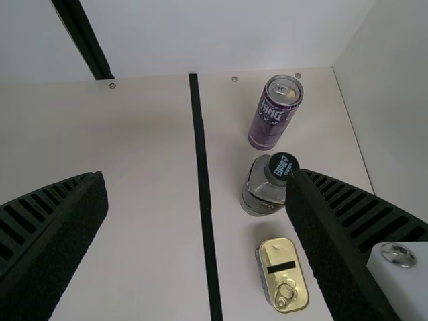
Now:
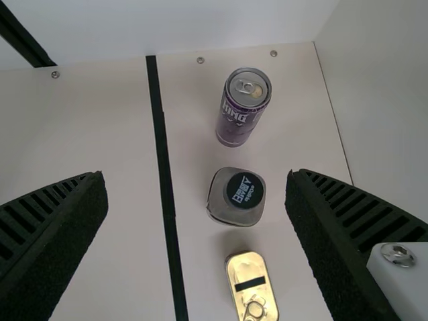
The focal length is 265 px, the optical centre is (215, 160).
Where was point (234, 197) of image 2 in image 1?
[275, 171]
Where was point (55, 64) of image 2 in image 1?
[113, 77]
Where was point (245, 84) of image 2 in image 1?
[281, 87]
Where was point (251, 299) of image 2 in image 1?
[282, 281]
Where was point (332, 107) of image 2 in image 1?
[351, 121]
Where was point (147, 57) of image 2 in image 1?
[189, 74]
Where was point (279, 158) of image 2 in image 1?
[304, 163]
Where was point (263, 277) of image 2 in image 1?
[293, 262]
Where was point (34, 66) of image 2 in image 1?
[96, 79]
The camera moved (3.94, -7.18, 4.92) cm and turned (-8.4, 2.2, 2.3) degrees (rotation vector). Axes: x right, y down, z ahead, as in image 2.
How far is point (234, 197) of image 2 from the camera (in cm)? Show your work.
Same point in image 1: (275, 171)
Lens distortion: small
Corrected for the turn = (275, 171) rotated by (8.4, -2.2, -2.3) degrees = (264, 130)
Shift in y = 130 - 197 = -67 px
Pixels from centre = 130 - 160 = -30 px
Depth = (focal length * move down - pixels from centre * move ahead) / shift = (265 * (-7.18) - (-30) * 4.92) / (-67) = (-1902.7 - (-147.6)) / (-67) = -1755.1 / (-67) = 26.2 cm
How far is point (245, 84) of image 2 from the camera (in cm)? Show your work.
Same point in image 1: (281, 87)
Lens distortion: small
Corrected for the turn = (281, 87) rotated by (8.4, -2.2, -2.3) degrees = (270, 41)
Shift in y = 41 - 84 = -43 px
Pixels from centre = 41 - 160 = -119 px
Depth = (focal length * move down - pixels from centre * move ahead) / shift = (265 * (-7.18) - (-119) * 4.92) / (-43) = (-1902.7 - (-585.48)) / (-43) = -1317.22 / (-43) = 30.6 cm
